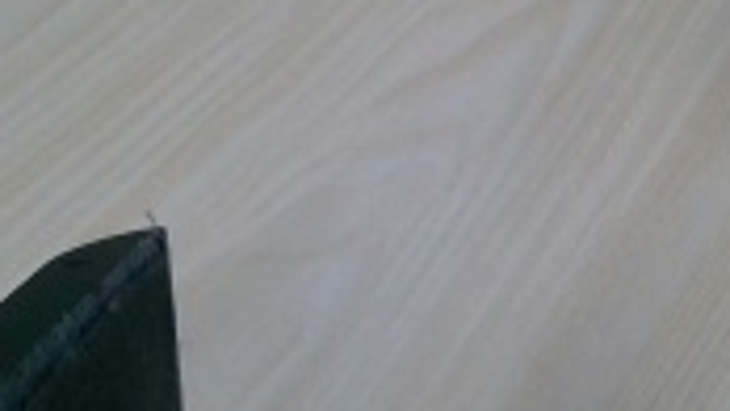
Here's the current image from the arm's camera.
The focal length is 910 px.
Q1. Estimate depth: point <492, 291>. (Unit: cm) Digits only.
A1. 21.5

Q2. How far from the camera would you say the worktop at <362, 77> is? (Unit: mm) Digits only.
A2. 253

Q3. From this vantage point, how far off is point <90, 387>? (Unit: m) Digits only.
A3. 0.079

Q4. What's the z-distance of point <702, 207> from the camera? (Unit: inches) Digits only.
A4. 8.8

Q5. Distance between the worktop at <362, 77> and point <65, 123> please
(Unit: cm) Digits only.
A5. 8.0

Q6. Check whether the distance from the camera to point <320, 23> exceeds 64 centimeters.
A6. no

